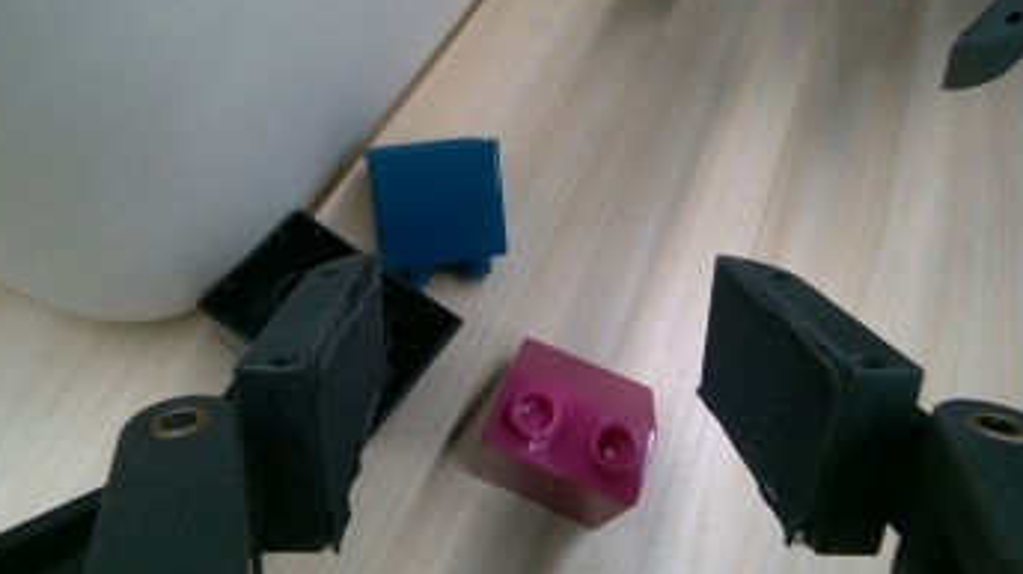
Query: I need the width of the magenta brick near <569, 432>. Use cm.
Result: 3.2 cm.
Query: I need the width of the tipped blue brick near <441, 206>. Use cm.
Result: 3.1 cm.
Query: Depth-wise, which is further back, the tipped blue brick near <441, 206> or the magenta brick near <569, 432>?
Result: The tipped blue brick.
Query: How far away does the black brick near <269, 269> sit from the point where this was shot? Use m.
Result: 0.143 m.
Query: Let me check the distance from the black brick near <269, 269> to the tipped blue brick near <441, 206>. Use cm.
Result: 4.2 cm.
